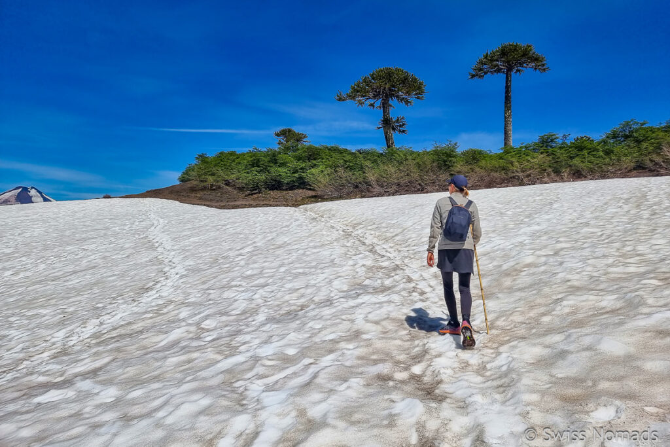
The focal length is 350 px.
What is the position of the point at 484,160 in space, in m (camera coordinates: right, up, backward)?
(11.68, 4.91, -27.66)

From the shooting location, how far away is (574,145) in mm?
25141

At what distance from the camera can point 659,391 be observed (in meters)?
2.90

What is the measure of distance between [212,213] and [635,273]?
23317mm

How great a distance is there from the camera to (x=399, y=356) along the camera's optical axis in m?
4.47

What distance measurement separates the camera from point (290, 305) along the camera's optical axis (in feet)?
22.6

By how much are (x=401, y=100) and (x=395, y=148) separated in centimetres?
1161

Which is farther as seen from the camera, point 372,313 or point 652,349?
point 372,313

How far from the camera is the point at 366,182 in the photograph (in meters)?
32.1

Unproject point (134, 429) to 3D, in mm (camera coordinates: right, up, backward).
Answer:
(-1844, -1890, -3256)

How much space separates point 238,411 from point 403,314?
3230mm

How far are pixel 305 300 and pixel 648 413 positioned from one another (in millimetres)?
5335

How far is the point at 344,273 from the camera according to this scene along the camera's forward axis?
347 inches

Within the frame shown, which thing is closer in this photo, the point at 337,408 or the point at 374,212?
the point at 337,408

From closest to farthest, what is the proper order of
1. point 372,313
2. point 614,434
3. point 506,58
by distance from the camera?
point 614,434 < point 372,313 < point 506,58

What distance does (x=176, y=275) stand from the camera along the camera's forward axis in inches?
404

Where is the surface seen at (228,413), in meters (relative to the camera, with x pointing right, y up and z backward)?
(-1.01, -1.81, -3.36)

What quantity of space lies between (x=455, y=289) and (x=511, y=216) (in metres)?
7.33

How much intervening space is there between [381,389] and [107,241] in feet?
55.8

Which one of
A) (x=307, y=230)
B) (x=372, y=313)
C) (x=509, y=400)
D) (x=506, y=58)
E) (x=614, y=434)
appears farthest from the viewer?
(x=506, y=58)

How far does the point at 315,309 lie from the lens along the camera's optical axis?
256 inches

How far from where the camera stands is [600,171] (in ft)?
74.8
